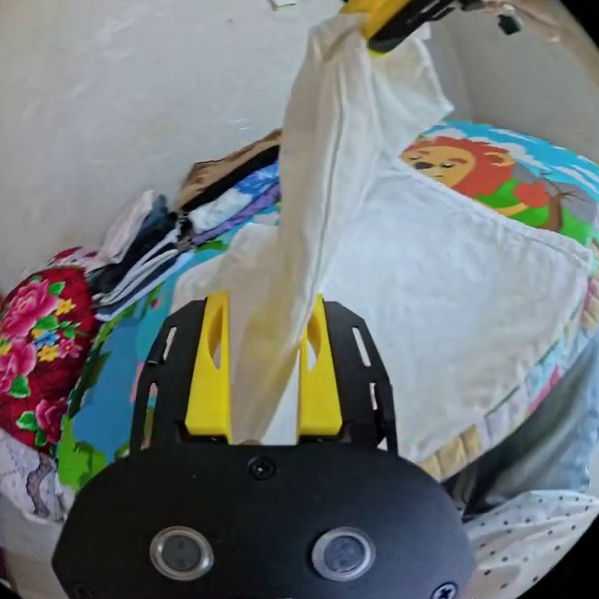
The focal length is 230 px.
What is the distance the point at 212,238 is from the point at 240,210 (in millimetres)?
145

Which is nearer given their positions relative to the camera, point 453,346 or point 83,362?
point 453,346

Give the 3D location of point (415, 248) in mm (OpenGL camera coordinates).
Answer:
(158, 66, -283)

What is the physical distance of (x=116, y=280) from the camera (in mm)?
607

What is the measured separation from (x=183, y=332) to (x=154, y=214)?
0.727 m

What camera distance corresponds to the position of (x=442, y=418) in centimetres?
17.8

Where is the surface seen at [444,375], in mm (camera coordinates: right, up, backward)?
(147, -76, -200)

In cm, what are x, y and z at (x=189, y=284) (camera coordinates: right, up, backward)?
(-24.9, 3.2, -47.6)

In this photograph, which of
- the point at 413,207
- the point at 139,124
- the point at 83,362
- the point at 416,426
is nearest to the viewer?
the point at 416,426

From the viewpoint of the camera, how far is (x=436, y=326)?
228 millimetres

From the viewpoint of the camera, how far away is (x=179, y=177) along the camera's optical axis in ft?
2.892

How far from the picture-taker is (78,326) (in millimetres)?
557

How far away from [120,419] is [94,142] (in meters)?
1.149

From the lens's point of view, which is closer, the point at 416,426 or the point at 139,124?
the point at 416,426

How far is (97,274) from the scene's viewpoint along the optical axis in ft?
1.912

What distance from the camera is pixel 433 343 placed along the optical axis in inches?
8.71

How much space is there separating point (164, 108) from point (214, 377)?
1.174m

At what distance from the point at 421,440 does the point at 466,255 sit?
0.706 feet

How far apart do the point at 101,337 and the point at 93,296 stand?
0.159m

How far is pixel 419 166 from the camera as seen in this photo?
493mm

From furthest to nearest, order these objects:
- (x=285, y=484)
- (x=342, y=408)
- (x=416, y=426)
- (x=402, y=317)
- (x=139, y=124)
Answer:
1. (x=139, y=124)
2. (x=402, y=317)
3. (x=416, y=426)
4. (x=342, y=408)
5. (x=285, y=484)

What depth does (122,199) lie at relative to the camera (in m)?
0.823
